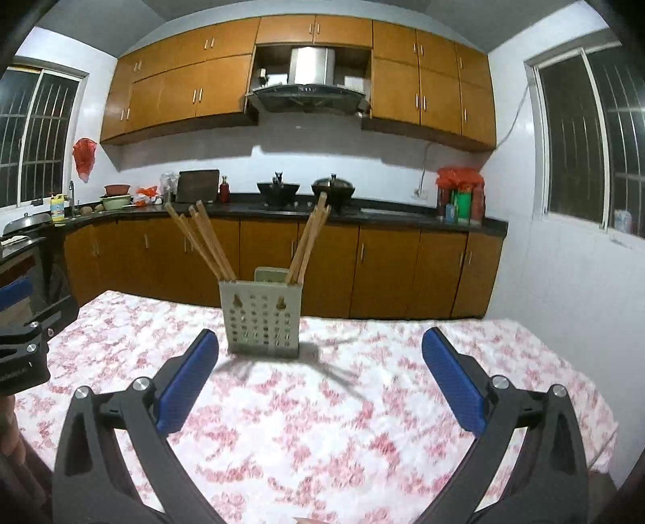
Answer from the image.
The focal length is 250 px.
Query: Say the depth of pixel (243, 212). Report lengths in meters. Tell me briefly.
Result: 1.50 m, roughly.
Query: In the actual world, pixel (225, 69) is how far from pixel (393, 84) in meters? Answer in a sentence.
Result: I'd say 1.28 m.
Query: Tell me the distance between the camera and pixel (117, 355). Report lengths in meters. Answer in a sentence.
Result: The camera is 0.32 m from pixel (117, 355).
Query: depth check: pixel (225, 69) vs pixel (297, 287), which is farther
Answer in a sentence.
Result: The farther one is pixel (225, 69).
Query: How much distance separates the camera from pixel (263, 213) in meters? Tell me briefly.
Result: Estimated at 1.49 m.
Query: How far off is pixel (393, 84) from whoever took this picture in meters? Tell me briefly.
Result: Close to 1.43 m.
